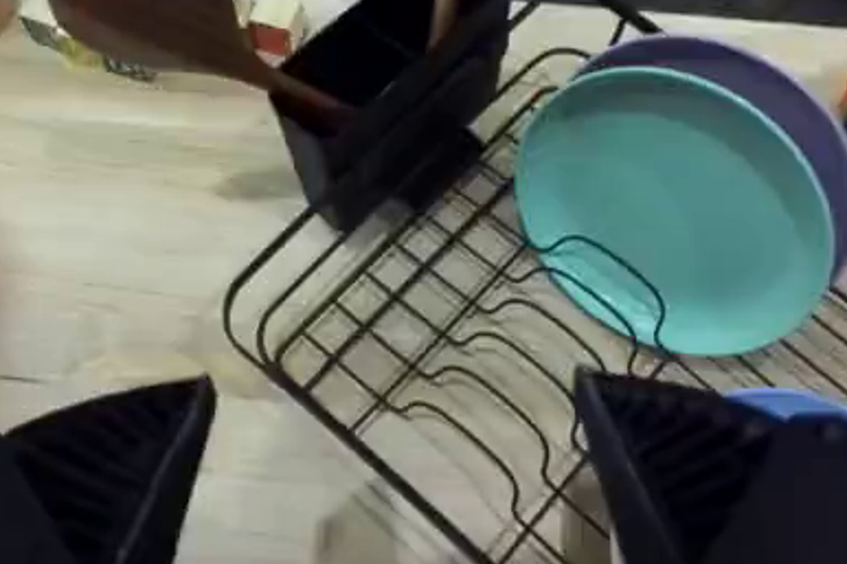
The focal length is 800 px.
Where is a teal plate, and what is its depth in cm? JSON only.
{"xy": [663, 174], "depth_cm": 42.8}
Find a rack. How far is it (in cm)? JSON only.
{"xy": [404, 319], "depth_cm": 49.6}
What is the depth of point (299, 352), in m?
0.491
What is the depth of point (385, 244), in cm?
50.8
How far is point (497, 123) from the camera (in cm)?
54.7
